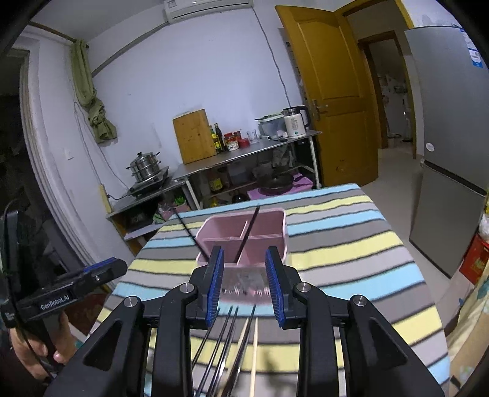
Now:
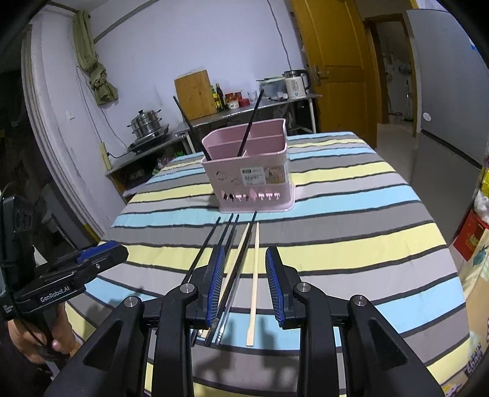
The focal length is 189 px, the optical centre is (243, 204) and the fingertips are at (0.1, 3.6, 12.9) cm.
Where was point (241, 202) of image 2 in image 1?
[240, 296]
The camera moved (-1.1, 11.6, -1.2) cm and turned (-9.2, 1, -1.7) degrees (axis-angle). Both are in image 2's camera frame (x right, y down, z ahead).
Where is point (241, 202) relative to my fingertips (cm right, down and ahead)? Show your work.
In image 1: (240, 296)
Lens distortion: too large to triangulate
Estimated depth ≈ 34.1 cm
Right of the camera ≈ -0.3 cm
Down from the camera ≈ -0.5 cm
From the fingertips = (right, down, depth) - fingertips = (-0.3, -0.5, 34.1) - (0.1, 3.6, 12.9) = (-0.4, -4.1, 21.2) cm
Between the fingers? no
